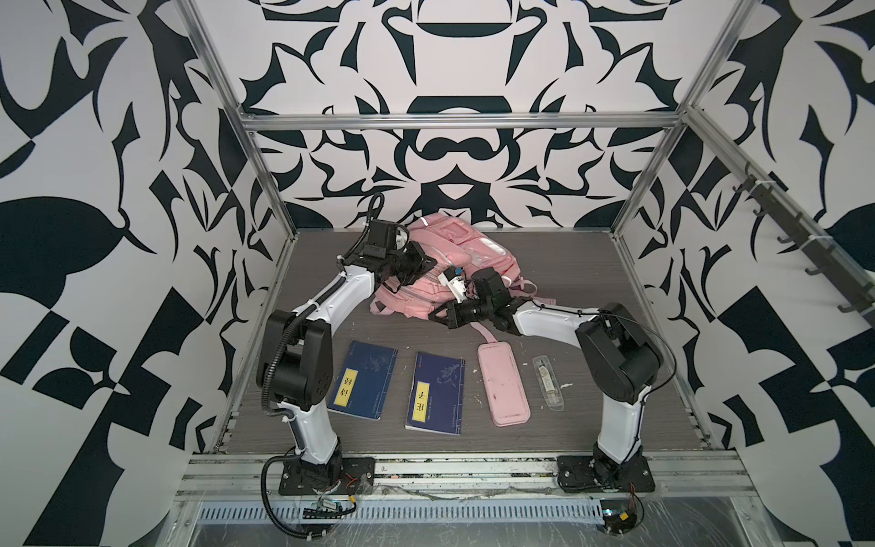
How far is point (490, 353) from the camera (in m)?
0.919
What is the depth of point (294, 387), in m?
0.489
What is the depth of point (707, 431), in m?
0.866
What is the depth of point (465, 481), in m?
0.754
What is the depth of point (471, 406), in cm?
85.8
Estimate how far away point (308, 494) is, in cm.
72.8
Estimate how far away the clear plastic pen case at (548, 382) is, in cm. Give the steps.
Real span ≈ 15.0 cm
Edge pixels: (539, 353), (558, 412)
Apparent span = √((558 − 539)² + (412 − 353)²) = 62 px
Focal length ≈ 350 px
Distance = focal length × real span ÷ apparent span = 350 × 15.0 ÷ 62 = 84.7 cm
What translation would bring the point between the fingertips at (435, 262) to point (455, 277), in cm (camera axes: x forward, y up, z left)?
-6.1, -3.9, -4.9
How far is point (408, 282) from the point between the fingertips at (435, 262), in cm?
10.5
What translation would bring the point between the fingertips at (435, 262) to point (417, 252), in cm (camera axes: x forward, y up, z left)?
-9.7, 2.1, 4.3
